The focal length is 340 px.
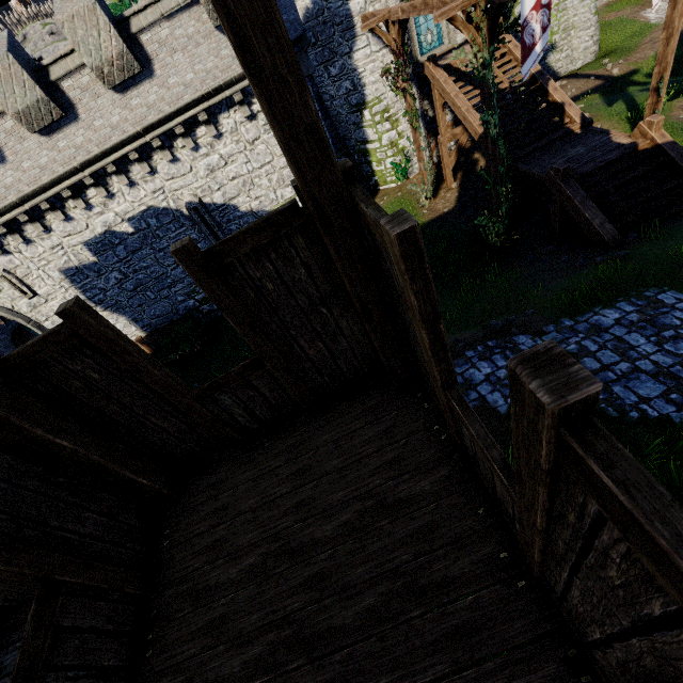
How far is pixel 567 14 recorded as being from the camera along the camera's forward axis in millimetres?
19391

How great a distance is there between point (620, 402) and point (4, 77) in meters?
17.8

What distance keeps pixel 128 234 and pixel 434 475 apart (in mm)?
16634

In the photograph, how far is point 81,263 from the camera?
49.5ft

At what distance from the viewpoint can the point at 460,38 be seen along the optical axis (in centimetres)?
1642

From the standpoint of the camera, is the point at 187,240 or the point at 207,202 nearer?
the point at 187,240

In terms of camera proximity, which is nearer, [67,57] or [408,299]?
[408,299]

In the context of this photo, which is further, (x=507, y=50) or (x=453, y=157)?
(x=453, y=157)

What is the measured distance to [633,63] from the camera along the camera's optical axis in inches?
713

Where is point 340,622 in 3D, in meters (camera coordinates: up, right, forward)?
(-2.04, 0.00, 2.48)

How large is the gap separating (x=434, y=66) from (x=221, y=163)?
32.5 feet

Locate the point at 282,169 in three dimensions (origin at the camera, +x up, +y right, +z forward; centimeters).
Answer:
(745, -256, 1477)

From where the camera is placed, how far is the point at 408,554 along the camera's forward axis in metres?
2.60

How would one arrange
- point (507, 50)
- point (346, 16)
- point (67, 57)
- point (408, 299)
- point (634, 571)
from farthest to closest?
point (346, 16) → point (507, 50) → point (67, 57) → point (408, 299) → point (634, 571)

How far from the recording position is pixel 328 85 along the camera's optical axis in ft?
59.0

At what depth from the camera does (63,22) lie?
32.5 feet

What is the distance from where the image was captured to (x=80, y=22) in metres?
10.0

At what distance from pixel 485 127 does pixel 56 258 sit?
17341 millimetres

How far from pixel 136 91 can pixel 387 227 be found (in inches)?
583

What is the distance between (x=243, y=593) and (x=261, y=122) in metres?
15.3

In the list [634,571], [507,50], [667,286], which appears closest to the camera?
[634,571]

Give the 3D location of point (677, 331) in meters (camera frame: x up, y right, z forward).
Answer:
(0.18, 6.03, 6.14)

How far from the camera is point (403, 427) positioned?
329 centimetres
